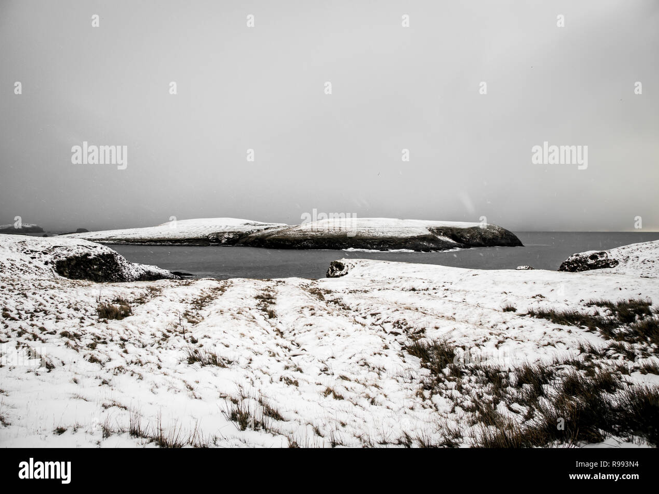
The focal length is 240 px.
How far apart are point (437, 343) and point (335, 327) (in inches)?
149

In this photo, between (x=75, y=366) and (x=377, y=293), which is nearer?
(x=75, y=366)

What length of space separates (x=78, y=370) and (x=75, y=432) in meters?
3.02

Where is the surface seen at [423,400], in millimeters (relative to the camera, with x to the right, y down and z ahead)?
(2125, 3486, 5412)

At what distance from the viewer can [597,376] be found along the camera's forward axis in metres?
5.17

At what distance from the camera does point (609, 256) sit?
28.5 meters

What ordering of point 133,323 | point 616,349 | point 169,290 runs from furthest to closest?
point 169,290 > point 133,323 > point 616,349

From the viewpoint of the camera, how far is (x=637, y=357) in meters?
6.20

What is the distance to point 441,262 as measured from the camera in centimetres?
5653

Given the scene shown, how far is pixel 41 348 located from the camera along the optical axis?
606 centimetres

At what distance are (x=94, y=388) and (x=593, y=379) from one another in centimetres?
1032

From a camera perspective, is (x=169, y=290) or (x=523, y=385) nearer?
(x=523, y=385)

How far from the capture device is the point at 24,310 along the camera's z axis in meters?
8.21

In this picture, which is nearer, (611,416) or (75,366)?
(611,416)

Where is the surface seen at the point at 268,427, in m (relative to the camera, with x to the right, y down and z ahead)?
(-1.04, 3.10, 4.08)

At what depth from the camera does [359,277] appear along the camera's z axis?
30091 millimetres

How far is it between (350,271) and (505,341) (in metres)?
26.5

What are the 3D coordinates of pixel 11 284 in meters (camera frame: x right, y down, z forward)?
(-14.89, 1.82, 11.21)

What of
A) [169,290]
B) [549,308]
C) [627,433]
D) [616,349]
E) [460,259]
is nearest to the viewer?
[627,433]

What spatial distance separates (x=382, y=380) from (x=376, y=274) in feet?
79.3

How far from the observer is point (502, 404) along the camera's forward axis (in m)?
4.97

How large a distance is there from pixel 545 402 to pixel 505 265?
53.8 metres
